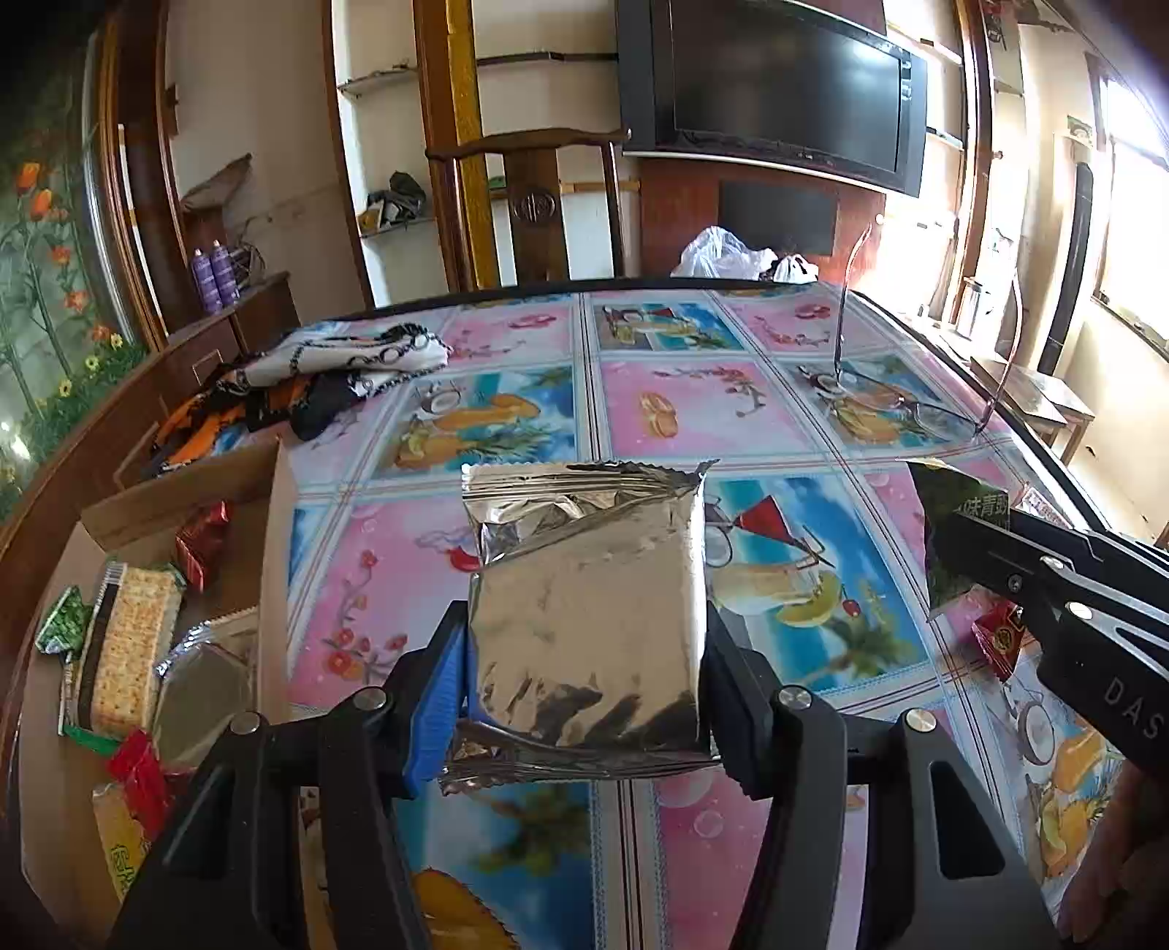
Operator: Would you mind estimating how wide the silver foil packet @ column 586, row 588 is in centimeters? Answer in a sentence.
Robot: I'd put it at 5.5 cm.
